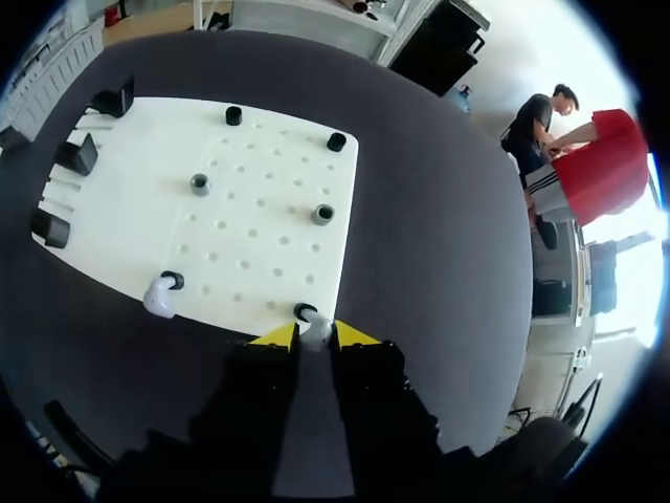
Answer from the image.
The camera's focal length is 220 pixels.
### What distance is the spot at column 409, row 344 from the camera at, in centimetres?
15.3cm

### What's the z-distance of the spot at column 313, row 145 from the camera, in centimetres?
15.6cm

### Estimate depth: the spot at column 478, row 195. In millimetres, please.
220mm

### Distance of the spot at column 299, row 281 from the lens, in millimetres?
134mm

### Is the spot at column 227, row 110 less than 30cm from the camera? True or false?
true

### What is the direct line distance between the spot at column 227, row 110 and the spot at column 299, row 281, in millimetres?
132mm

